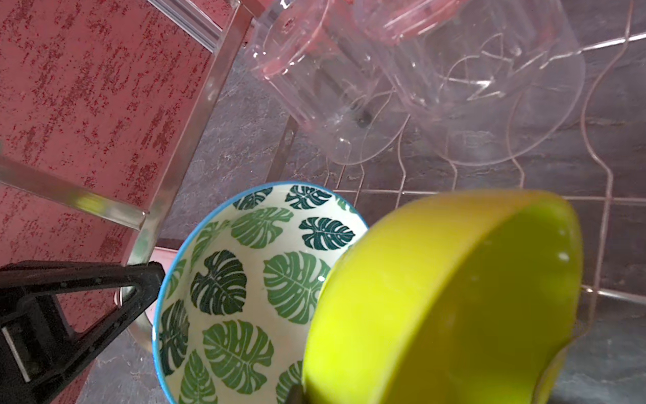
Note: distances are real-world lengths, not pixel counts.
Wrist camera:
Straight-line distance, the spot at pixel (362, 5) to the spot at pixel (281, 93): 7.1 cm.
The z-distance from the camera to the spot at pixel (239, 368) is 18.1 cm.
The photo places the spot at pixel (380, 361) at a depth of 6.8 cm.
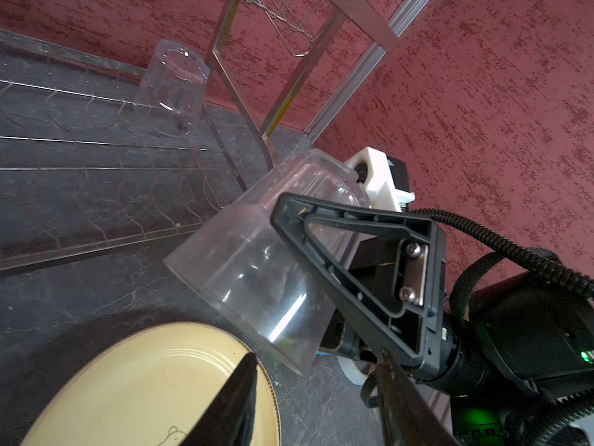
Straight-line distance, the spot at pixel (477, 89) to the spot at pixel (293, 235): 63.9 cm.
The z-distance from the camera to the spot at pixel (152, 42) is 46.1 cm.
The photo places the spot at pixel (205, 382) at a depth of 27.0 cm.
